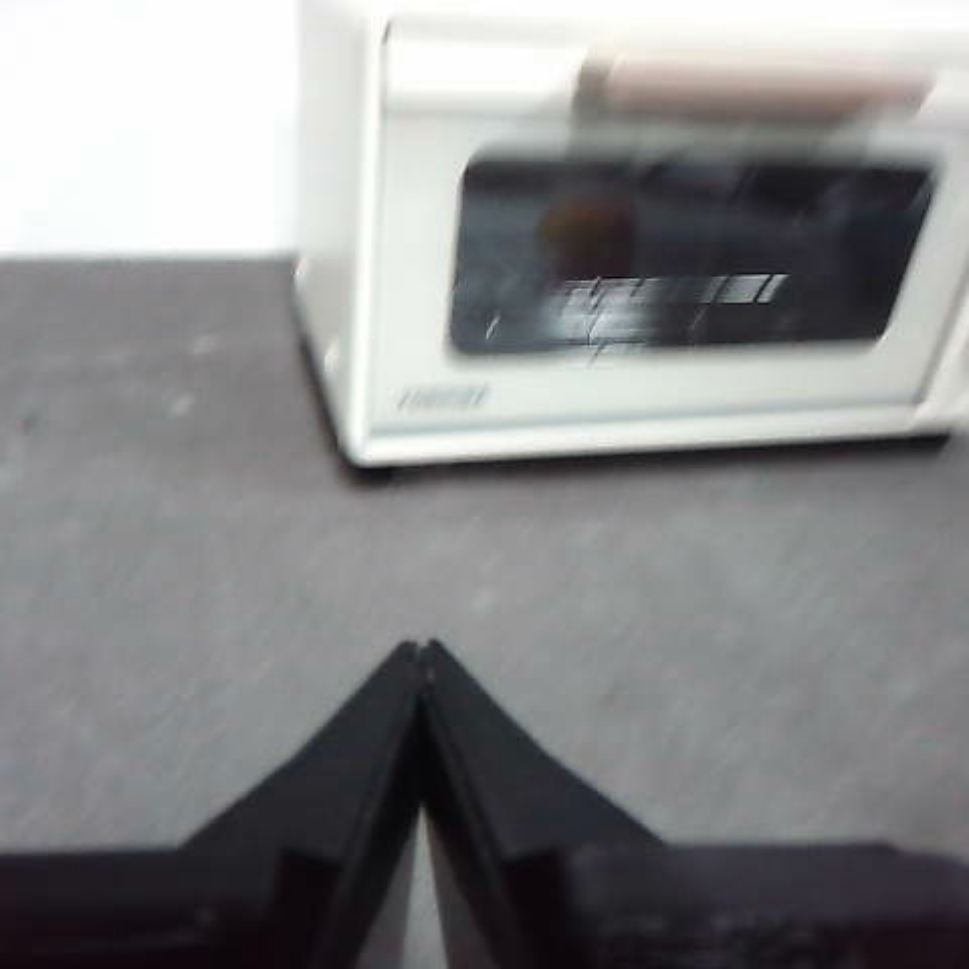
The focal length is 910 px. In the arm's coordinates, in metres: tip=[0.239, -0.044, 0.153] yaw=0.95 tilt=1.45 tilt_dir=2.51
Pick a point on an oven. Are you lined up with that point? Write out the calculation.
Oven: at (667, 225)
Going straight down, the gripper lands: below the image
Error right in the image: about 0.104 m
Error up in the image: about 0.300 m
Image right, in the arm's axes = (cos(yaw), sin(yaw)) = (cos(0.95), sin(0.95)) = (0.582, 0.813)
Image up, in the arm's axes = (-sin(yaw), cos(yaw)) = (-0.813, 0.582)
Move = error right * image right + error up * image up = 0.104 * (0.582, 0.813) + 0.300 * (-0.813, 0.582) = (-0.183, 0.259) m
Target = tip + move = (0.239, -0.044) + (-0.183, 0.259) = (0.056, 0.215) m
Distance to move = sqrt((-0.183)^2 + 0.259^2) = 0.317 m
Lined up (within 0.02 m)? 0.317 >= 0.02, so no
